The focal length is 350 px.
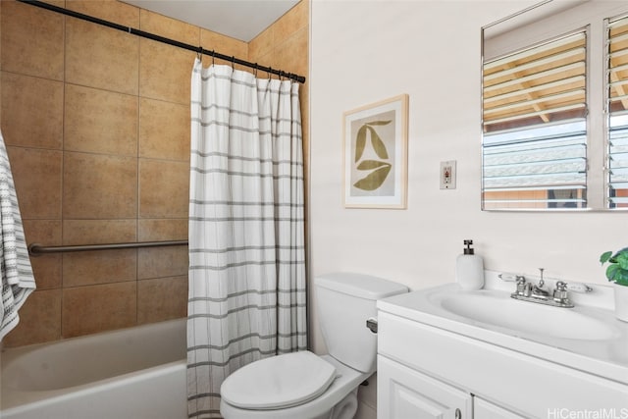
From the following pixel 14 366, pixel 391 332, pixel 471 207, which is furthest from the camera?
pixel 14 366

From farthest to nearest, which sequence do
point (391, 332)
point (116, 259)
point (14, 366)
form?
1. point (116, 259)
2. point (14, 366)
3. point (391, 332)

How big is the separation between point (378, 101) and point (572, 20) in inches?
30.4

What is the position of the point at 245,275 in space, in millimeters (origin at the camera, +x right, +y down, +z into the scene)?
(-374, 360, 1900)

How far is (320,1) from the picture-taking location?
206 cm

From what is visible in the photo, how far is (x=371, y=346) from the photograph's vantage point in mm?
1423

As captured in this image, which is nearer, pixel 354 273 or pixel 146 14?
pixel 354 273

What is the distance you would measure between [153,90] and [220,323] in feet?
5.11

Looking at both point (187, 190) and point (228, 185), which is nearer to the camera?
point (228, 185)

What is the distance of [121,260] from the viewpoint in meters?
2.16

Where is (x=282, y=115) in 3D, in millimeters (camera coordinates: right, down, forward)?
(-188, -554, 2041)

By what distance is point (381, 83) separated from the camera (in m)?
1.67

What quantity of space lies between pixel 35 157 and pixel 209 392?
5.12ft

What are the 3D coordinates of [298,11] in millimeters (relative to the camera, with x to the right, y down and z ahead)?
(-97, -1260, 2205)

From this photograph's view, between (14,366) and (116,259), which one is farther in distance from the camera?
(116,259)

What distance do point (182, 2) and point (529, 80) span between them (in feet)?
6.74

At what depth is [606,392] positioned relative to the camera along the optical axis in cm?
64

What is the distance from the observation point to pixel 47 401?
135 cm

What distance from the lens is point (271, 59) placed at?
8.09ft

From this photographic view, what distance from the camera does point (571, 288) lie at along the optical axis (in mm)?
1019

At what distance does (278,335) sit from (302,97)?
1.43 m

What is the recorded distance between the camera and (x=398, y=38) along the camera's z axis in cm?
158

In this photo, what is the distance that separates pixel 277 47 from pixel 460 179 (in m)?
1.67
